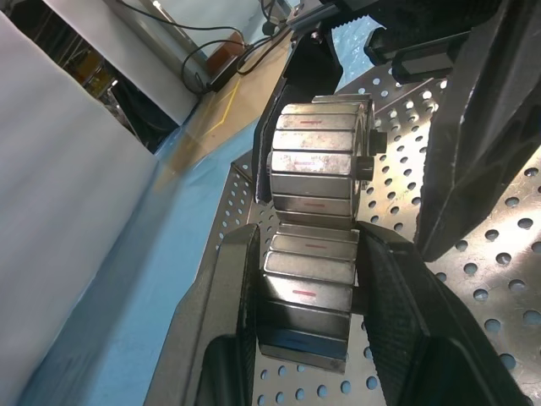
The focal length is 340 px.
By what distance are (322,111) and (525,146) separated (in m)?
0.053

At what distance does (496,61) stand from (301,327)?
76 millimetres

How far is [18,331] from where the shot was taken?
48.0 centimetres

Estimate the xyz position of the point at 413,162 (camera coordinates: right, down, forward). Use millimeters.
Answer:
(101, -29, 236)

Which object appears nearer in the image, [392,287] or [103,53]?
[392,287]

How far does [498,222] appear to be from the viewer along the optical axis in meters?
0.169

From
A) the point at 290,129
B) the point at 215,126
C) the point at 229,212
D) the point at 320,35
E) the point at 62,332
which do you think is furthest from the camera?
the point at 215,126

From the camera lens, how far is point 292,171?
97 millimetres

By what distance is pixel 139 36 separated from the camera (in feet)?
2.997

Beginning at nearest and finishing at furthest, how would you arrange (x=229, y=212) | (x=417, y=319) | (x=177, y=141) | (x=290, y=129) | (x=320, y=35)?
(x=417, y=319)
(x=290, y=129)
(x=320, y=35)
(x=229, y=212)
(x=177, y=141)

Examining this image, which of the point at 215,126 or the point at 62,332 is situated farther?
the point at 215,126

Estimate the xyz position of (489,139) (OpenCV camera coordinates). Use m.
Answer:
(0.046, -0.013, 0.069)

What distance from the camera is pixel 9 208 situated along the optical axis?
524mm

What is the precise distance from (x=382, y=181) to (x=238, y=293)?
0.202 metres

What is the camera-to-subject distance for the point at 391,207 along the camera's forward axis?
225 mm

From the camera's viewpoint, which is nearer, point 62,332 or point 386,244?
point 386,244

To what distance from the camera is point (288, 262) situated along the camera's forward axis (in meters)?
0.091

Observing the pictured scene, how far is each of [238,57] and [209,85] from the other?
11.4 centimetres

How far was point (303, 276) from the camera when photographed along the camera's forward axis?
3.41 inches

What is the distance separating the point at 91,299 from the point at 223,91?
0.588 m

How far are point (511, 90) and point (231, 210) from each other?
288 mm

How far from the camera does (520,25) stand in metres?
0.072

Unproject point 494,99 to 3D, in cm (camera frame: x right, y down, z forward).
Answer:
(4.8, -2.3, 7.1)
